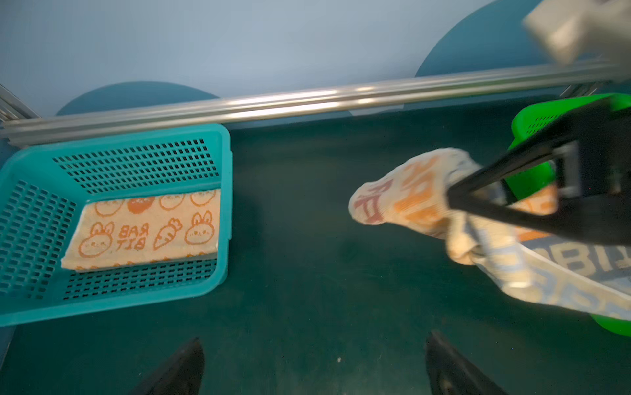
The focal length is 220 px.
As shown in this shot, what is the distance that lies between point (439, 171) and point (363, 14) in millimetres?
318

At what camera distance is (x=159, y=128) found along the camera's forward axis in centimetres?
43.8

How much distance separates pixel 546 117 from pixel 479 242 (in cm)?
36.1

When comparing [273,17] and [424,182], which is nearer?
[424,182]

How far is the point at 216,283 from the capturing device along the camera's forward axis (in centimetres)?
25.4

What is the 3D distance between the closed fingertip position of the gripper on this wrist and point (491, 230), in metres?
0.155

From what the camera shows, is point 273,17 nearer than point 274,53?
Yes

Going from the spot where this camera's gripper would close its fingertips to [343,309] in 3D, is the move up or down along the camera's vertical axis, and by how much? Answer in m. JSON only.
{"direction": "down", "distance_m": 0.097}

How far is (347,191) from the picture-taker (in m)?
0.421

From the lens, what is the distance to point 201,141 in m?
0.375

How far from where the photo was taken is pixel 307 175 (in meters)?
0.438

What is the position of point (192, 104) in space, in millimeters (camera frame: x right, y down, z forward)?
(-233, -182, 429)

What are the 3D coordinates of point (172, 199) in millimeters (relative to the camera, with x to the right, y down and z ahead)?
(-253, -9, 400)

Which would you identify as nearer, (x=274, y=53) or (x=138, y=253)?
(x=138, y=253)

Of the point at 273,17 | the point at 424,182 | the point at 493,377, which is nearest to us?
the point at 424,182

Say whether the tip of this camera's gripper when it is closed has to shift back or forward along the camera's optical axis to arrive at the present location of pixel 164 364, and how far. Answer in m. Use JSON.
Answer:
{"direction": "back", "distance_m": 0.020}

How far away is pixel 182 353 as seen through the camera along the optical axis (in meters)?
0.079

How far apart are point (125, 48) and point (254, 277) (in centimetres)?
41.7

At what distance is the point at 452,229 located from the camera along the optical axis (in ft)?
0.608

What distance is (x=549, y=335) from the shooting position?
0.317m

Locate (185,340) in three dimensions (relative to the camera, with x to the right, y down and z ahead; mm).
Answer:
(-184, 184, 322)

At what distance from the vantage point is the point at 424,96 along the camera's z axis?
45.0 centimetres

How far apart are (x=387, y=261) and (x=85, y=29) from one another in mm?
583

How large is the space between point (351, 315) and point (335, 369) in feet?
0.223

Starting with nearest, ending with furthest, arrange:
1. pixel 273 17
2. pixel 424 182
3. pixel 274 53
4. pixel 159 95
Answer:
pixel 424 182, pixel 273 17, pixel 274 53, pixel 159 95

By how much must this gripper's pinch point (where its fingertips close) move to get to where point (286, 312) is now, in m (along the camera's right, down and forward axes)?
(-0.038, 0.101, 0.241)

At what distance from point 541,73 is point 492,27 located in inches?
6.02
